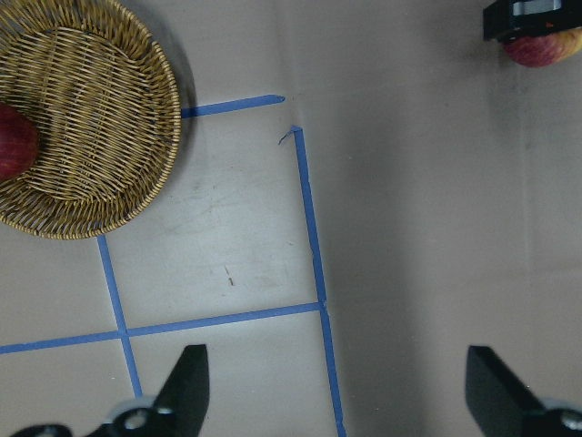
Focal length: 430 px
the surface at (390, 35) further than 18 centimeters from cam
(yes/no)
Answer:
yes
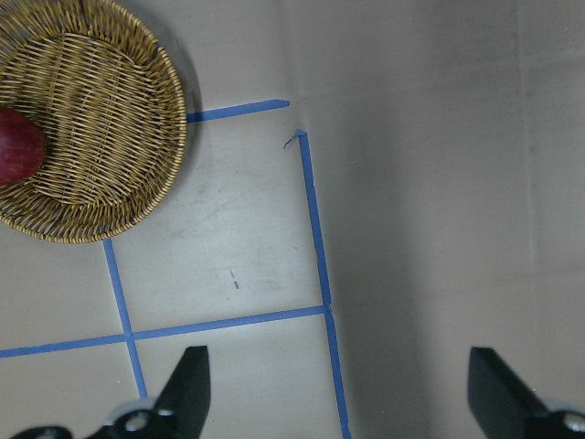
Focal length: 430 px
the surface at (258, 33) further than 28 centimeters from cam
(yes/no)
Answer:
yes
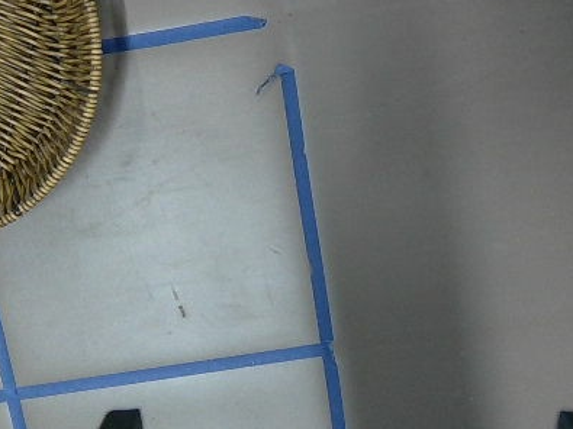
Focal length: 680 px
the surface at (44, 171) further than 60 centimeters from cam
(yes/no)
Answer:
no
